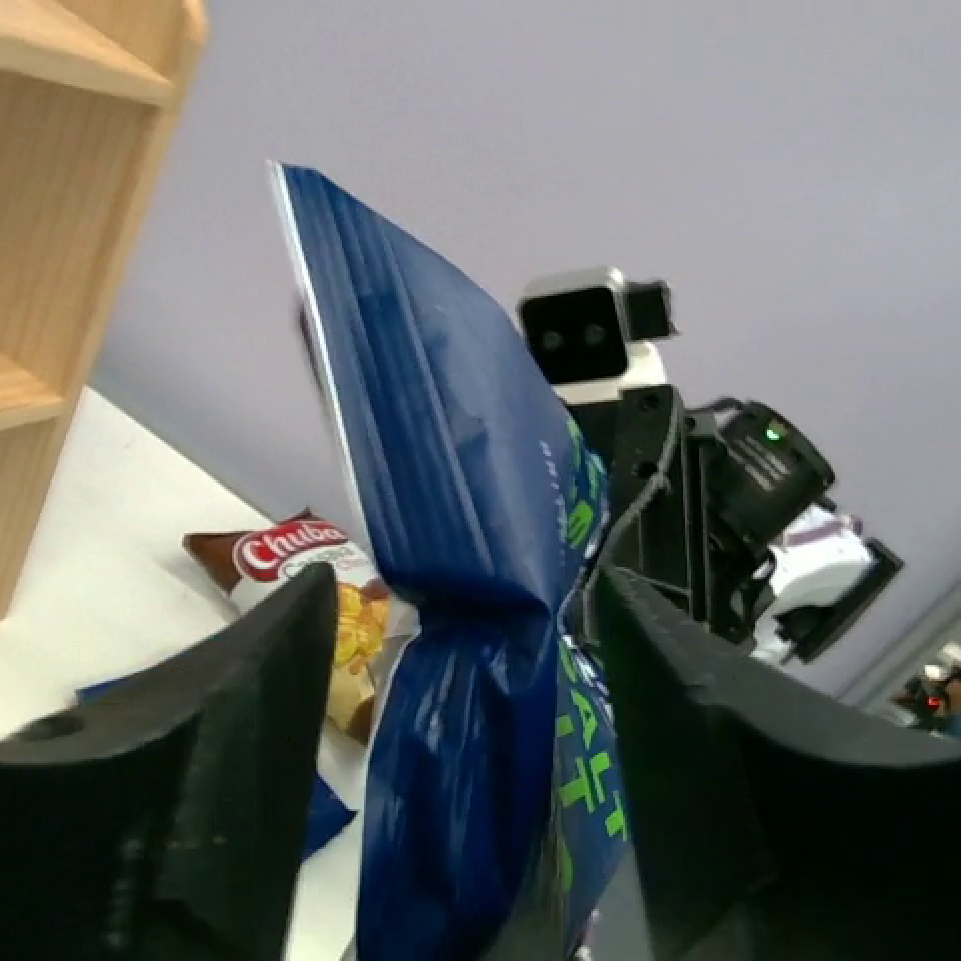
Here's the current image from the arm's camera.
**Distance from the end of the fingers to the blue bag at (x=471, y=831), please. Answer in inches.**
Around 2.0 inches to the blue bag at (x=471, y=831).

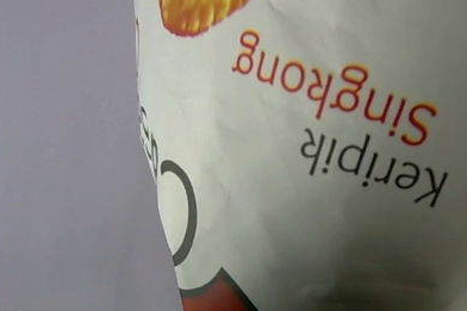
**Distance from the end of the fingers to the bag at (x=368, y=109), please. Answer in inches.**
Around 3.6 inches to the bag at (x=368, y=109).

